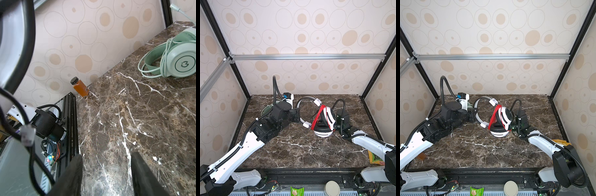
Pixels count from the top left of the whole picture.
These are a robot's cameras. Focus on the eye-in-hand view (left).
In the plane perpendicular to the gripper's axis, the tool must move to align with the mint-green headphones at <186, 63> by 23.8 centimeters to the right and 1.4 centimeters up.
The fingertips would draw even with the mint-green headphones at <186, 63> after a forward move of 27.1 centimeters.
